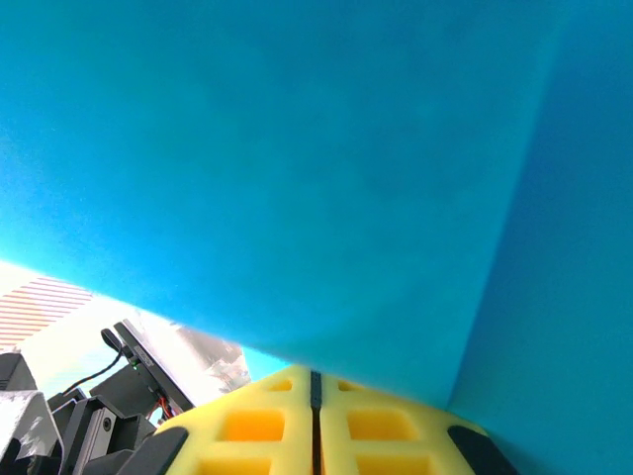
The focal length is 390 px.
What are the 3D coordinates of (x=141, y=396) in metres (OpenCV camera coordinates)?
(-0.188, 0.174, 0.427)

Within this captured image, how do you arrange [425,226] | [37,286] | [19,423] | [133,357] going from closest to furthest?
[425,226] < [19,423] < [133,357] < [37,286]

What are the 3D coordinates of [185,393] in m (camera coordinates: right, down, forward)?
(-0.127, 0.154, 0.387)

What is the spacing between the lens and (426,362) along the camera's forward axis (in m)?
0.065

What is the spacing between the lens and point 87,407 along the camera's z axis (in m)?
0.176

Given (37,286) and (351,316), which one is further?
(37,286)

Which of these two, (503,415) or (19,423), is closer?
(503,415)

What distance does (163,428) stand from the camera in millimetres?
64

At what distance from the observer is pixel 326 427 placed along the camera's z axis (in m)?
0.063

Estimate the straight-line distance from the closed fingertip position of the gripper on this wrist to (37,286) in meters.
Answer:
0.699

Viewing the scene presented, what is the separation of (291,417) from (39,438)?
11.0 cm

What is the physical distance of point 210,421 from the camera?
6.5cm

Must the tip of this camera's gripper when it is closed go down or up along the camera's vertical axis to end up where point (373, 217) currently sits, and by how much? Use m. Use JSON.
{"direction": "up", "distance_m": 0.038}

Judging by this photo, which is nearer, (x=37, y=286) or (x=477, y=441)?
(x=477, y=441)

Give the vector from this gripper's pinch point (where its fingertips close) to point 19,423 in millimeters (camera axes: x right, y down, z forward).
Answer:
(-85, 18, 18)

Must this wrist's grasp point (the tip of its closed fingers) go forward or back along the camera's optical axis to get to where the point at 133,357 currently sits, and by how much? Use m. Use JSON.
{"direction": "forward", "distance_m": 0.367}

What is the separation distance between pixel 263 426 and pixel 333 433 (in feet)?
0.054

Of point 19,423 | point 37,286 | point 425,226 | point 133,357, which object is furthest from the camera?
point 37,286

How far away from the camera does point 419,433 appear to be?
61 millimetres

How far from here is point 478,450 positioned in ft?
0.184

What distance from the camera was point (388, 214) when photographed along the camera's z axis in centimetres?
5.3

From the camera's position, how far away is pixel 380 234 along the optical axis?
0.179 feet

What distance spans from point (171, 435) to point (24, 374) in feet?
0.278

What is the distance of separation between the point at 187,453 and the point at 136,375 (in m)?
0.437

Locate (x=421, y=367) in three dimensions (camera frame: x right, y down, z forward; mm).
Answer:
(19, 22, 66)
